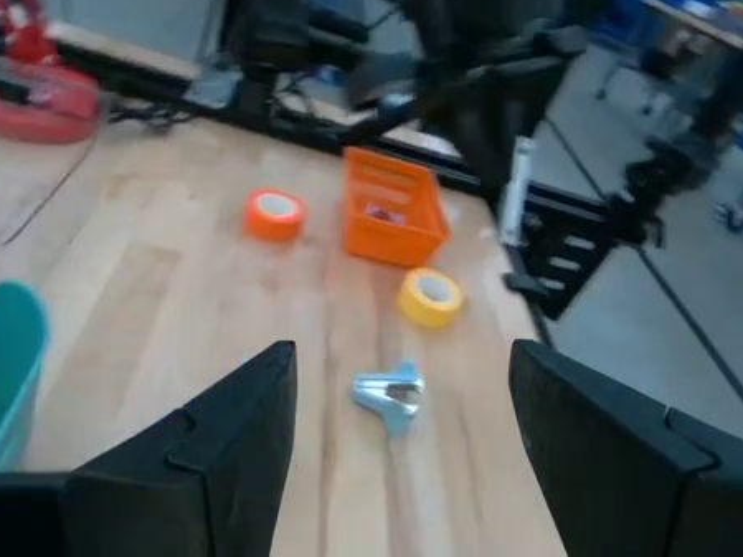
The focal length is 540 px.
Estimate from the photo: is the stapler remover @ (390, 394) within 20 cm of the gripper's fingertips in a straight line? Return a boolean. false
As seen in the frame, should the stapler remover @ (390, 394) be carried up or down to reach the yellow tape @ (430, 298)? up
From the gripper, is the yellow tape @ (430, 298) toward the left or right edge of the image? right
